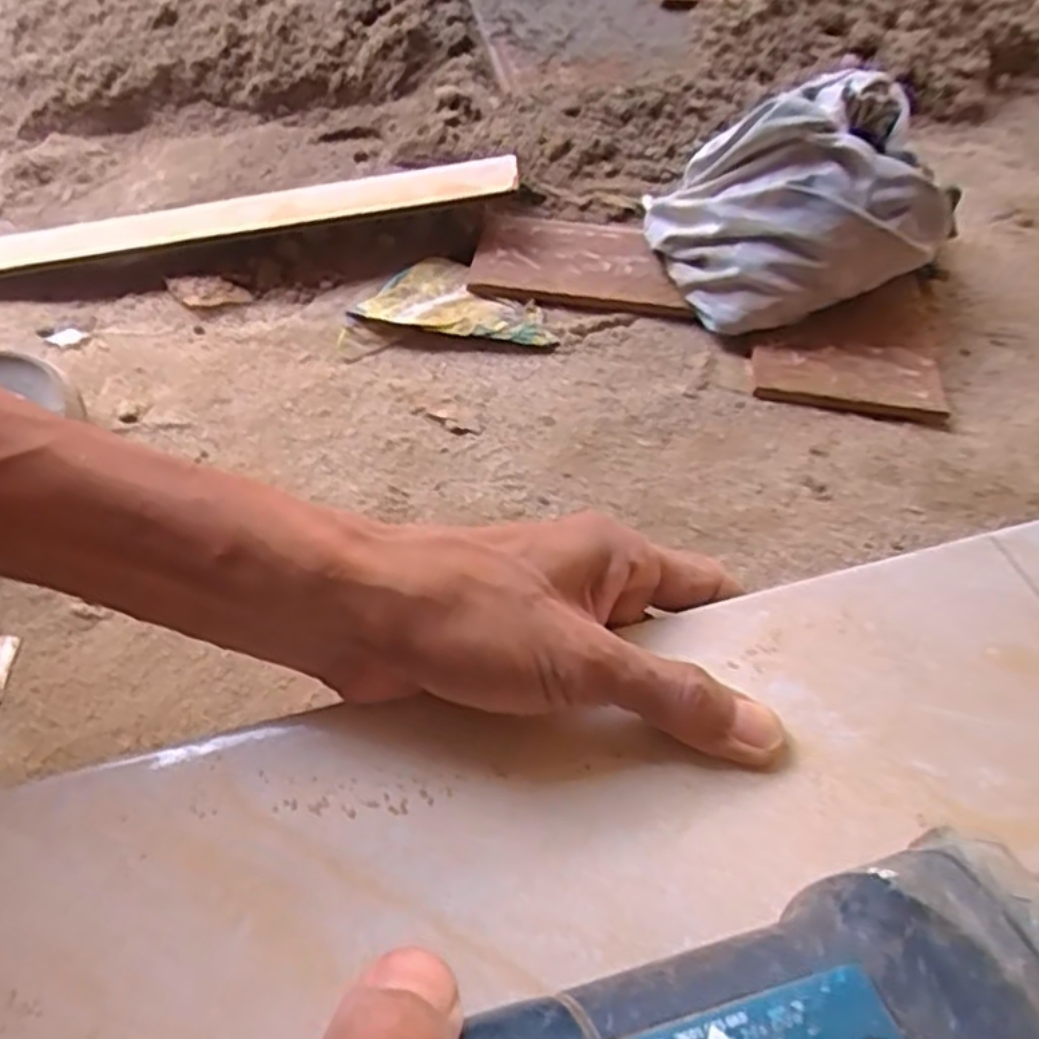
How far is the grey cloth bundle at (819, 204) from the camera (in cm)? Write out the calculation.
Opposite edges: (649, 248), (910, 109)
True size ≈ 18.8 cm
Apparent size = √((910 − 649)² + (248 − 109)²) = 296 px
Focal length ≈ 850 px
Distance from the camera = focal length × true size ÷ apparent size = 850 × 18.8 ÷ 296 = 54.0 cm
